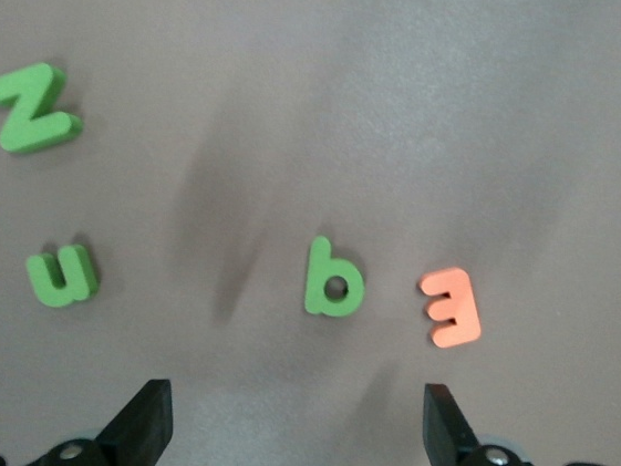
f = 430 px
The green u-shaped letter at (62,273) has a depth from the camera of 194 mm.
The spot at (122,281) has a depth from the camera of 194 mm.
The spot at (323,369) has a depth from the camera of 193 mm.
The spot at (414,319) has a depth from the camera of 189 mm.
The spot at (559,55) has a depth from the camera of 176 mm.
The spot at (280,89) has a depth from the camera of 183 mm.
